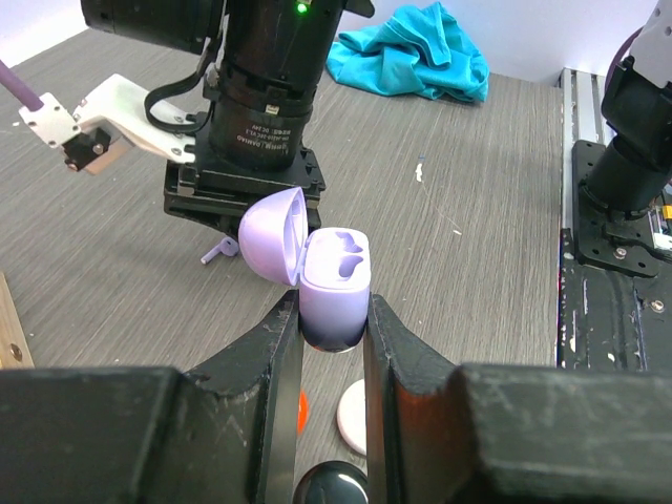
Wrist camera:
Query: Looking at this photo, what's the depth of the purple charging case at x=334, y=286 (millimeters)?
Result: 109
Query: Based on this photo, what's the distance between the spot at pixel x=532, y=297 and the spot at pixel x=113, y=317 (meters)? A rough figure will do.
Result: 0.34
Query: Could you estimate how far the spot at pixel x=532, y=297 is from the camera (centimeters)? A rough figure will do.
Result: 35
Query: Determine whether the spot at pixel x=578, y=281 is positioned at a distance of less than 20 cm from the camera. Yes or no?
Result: No.
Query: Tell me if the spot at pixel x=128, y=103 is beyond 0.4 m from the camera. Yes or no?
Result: No.
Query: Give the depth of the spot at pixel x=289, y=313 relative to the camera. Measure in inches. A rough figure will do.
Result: 5
